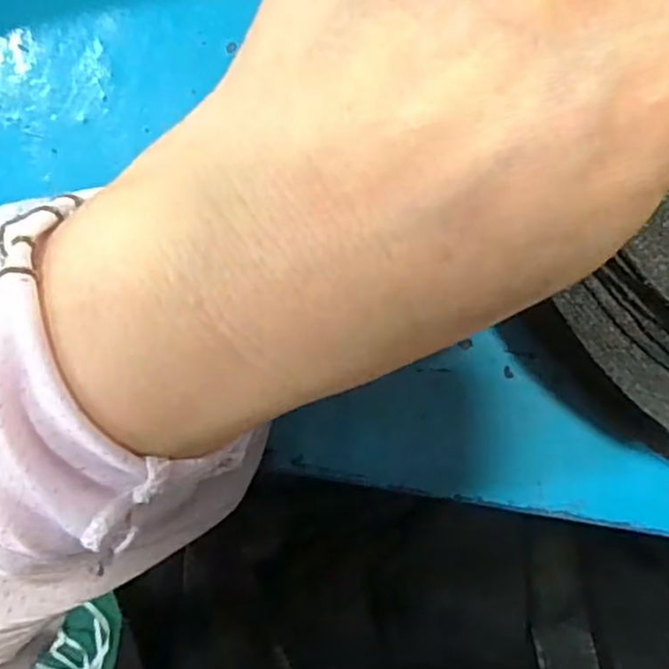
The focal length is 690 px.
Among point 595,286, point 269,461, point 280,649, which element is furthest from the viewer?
point 280,649

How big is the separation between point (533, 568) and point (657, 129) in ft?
0.86

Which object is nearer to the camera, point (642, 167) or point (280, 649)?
point (642, 167)

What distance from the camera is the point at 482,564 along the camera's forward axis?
1.063 ft

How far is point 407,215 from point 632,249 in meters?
0.07

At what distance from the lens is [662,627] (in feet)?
1.04

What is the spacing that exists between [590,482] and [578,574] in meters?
0.11

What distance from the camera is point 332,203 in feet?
0.35

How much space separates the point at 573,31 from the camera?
0.09m

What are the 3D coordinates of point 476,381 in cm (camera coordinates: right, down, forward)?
(4.5, 1.4, 22.0)

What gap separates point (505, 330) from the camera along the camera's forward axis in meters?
0.22

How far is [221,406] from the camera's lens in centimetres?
12.3

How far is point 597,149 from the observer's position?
9.7 cm

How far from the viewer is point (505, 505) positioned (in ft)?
0.73

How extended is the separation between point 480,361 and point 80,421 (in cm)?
13.1

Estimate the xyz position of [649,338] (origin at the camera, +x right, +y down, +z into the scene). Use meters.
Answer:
(0.078, 0.001, 0.168)

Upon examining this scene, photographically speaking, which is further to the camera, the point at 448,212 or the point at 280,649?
the point at 280,649

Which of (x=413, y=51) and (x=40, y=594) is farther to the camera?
(x=40, y=594)

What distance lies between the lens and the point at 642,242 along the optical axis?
0.15 meters

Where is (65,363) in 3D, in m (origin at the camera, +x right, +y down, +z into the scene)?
(-0.046, 0.005, 0.123)

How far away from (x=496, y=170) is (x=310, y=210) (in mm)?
29

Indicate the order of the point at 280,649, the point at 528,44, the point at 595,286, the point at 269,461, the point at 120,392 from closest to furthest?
the point at 528,44
the point at 120,392
the point at 595,286
the point at 269,461
the point at 280,649

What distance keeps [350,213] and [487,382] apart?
127mm
